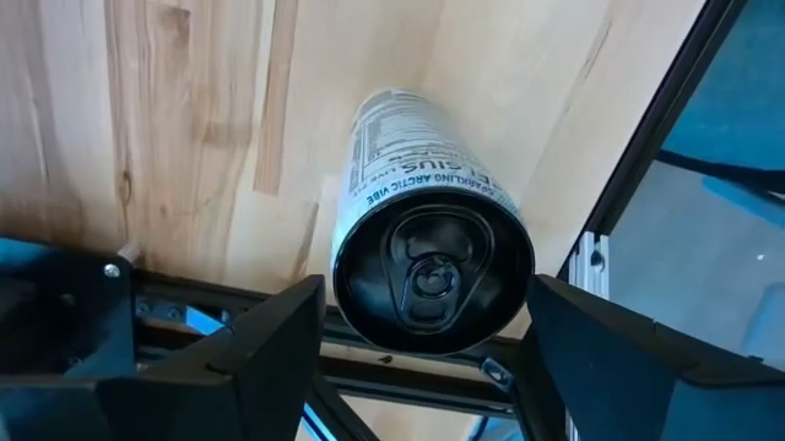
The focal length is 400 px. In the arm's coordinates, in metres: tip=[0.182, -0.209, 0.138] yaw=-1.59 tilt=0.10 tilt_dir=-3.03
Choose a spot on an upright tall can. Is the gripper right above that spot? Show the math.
Upright tall can: at (423, 245)
Going straight down, the gripper lands at: (431, 293)
Offset right in the image ≈ -0.002 m
Offset up in the image ≈ 0.014 m
Image right, in the arm's axes = (cos(yaw), sin(yaw)) = (cos(-1.59), sin(-1.59)) = (-0.019, -1.000)
Image up, in the arm's axes = (-sin(yaw), cos(yaw)) = (1.000, -0.019)
Move = offset right * image right + offset up * image up = -0.002 * (-0.019, -1.000) + 0.014 * (1.000, -0.019) = (0.014, 0.002) m
New position = tip + move = (0.182, -0.209) + (0.014, 0.002) = (0.196, -0.207) m
Distance to move = sqrt(0.014^2 + 0.002^2) = 0.014 m
Lined up (within 0.02 m)? 0.014 < 0.02, so yes
